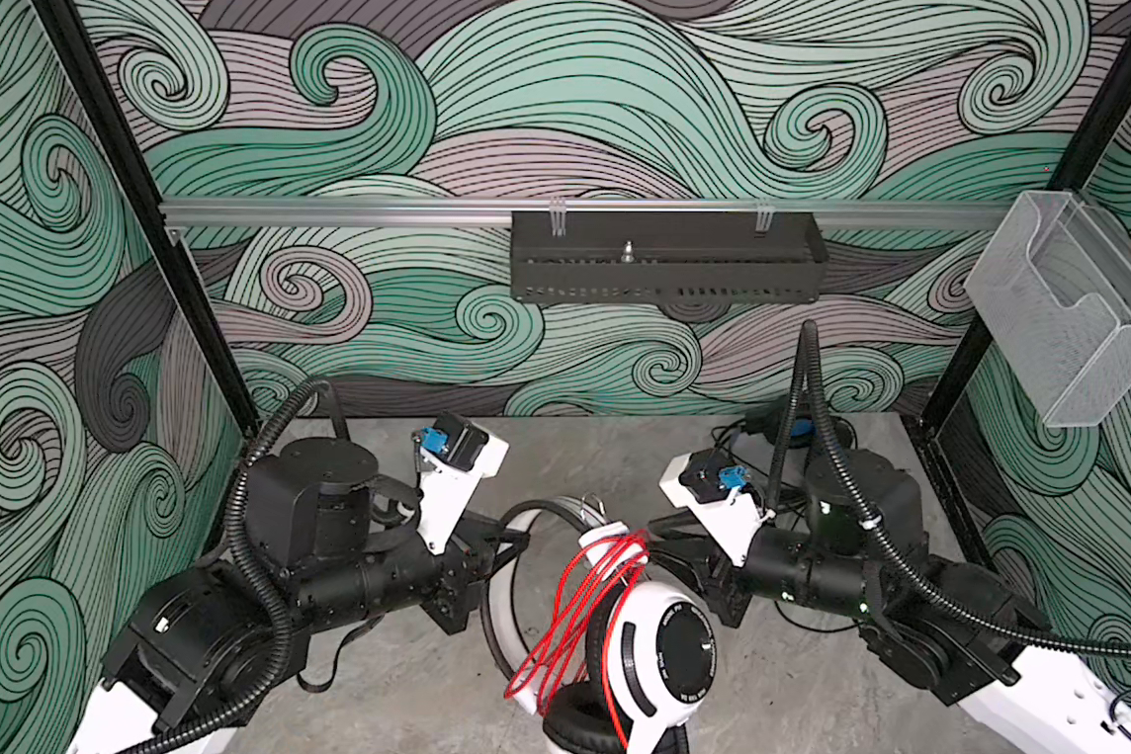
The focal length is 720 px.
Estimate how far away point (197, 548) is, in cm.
112.0
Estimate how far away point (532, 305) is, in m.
1.133
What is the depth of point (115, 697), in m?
0.384
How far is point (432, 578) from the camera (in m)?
0.502
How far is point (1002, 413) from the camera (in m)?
1.107
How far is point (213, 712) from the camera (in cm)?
36.7
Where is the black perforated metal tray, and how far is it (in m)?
(739, 257), 0.991 m
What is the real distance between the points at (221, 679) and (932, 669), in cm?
42.1
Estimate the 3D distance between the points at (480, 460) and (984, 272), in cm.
87.6
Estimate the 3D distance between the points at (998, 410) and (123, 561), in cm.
128.4
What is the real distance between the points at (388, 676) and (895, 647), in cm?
66.2
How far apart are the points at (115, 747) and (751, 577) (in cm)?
43.0
